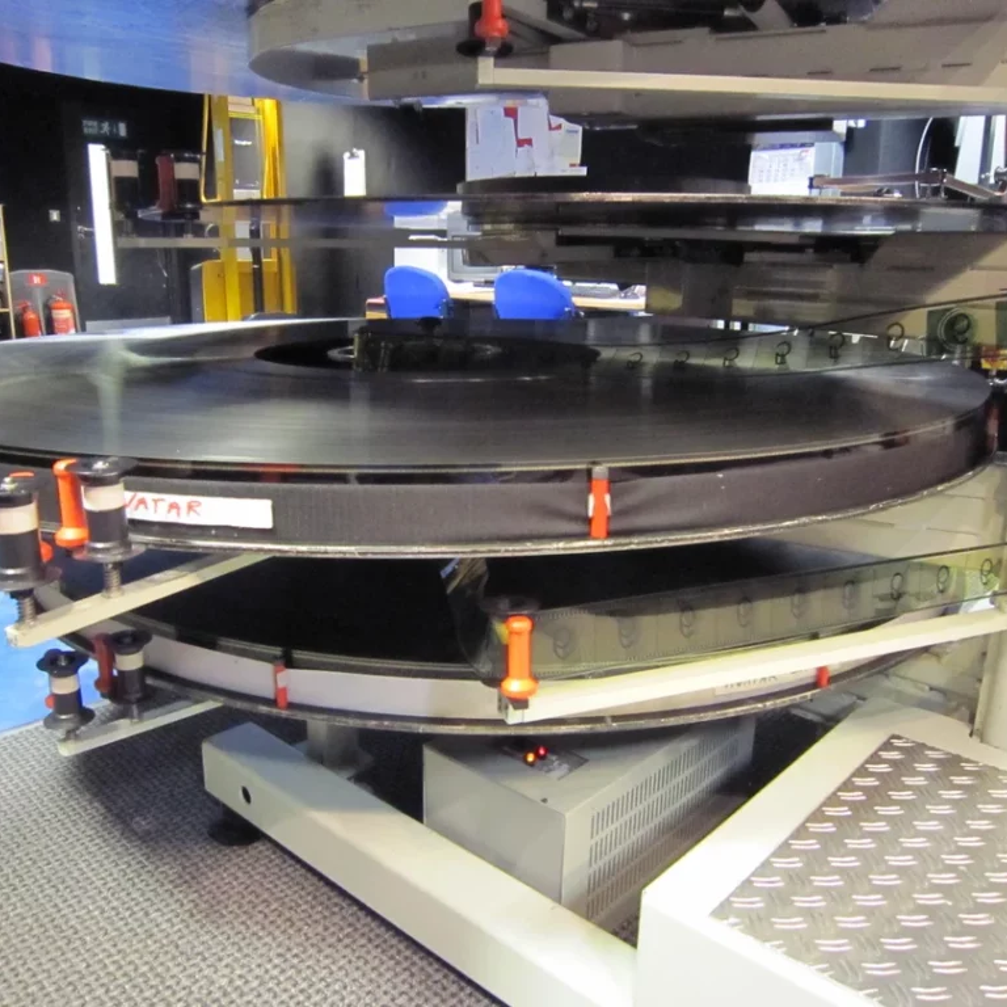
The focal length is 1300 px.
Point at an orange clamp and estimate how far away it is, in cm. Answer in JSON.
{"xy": [68, 506], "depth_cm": 157.7}
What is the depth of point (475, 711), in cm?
189.3
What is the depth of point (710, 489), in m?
1.685
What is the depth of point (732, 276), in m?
2.975
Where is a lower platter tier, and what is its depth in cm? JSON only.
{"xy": [422, 433], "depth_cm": 178.9}
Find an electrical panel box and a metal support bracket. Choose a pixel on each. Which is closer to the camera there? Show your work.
Electrical panel box: pixel (586, 808), depth: about 199.1 cm
Metal support bracket: pixel (127, 599), depth: about 165.3 cm
Compare the depths: 165.3 < 199.1
Answer: metal support bracket
